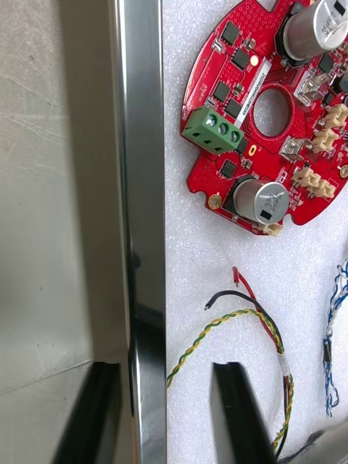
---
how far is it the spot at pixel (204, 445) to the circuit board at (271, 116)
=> Best guess: 19.0 centimeters.
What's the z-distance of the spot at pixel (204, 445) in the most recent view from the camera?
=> Around 17.5 centimeters.
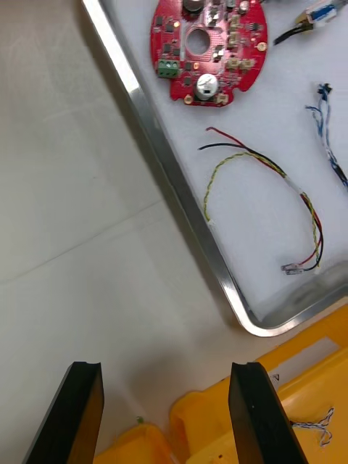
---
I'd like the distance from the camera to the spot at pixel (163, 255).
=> 25.6 centimeters.
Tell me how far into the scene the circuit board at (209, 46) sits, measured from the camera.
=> 22.3 centimeters or so.
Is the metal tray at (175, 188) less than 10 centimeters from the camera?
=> Nope
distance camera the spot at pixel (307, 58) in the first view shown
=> Somewhere near 10.7 centimeters.
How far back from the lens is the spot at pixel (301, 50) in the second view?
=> 24.1 centimeters.
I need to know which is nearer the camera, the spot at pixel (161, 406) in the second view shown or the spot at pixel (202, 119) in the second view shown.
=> Should be the spot at pixel (202, 119) in the second view shown.
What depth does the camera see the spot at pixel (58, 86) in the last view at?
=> I'd say 20.9 centimeters.
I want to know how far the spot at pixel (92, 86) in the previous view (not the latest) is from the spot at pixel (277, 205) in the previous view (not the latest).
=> Roughly 7.5 centimeters.
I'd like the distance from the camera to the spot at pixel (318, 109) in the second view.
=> Roughly 25.4 centimeters from the viewpoint.
